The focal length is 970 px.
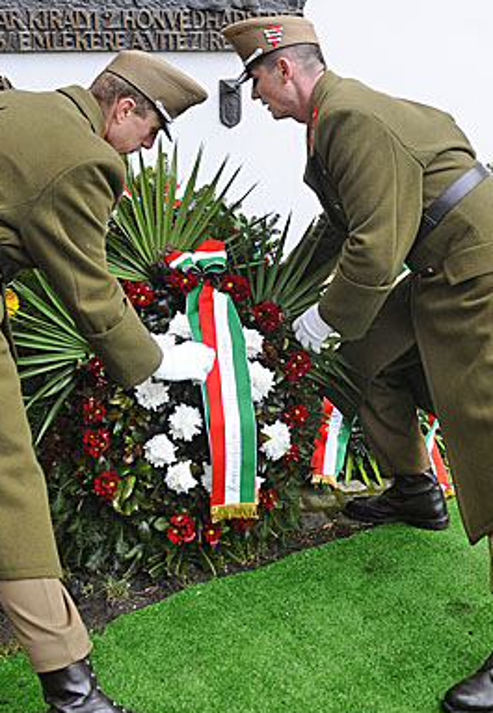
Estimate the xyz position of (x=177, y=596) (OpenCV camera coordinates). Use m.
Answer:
(-0.23, 0.80, 3.35)

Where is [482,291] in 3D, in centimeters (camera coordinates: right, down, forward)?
(68, -19, 281)

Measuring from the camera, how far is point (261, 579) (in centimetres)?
347

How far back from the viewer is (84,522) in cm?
342

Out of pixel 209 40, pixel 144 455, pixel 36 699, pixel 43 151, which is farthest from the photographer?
pixel 209 40

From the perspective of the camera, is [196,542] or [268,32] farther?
[196,542]

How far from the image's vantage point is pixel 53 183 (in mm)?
2349

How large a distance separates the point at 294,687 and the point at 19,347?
56.8 inches

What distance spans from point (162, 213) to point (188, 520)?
1.11 meters

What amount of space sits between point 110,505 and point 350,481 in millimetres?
1329

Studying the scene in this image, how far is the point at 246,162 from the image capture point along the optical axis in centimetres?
540

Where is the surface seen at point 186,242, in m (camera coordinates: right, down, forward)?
(-0.22, -0.43, 3.62)

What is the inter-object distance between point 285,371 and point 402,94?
9.03 feet

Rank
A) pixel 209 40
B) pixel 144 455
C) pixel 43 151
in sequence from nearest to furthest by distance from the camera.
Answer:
pixel 43 151, pixel 144 455, pixel 209 40

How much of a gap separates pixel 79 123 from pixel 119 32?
104 inches

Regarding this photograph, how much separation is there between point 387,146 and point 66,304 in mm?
1003

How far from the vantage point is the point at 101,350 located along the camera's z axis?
264cm

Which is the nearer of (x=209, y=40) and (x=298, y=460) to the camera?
(x=298, y=460)

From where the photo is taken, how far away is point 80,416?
11.0 ft

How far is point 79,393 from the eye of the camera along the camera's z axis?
3331 millimetres

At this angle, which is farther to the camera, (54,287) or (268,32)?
(268,32)

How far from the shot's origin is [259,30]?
9.81ft

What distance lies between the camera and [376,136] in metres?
2.72
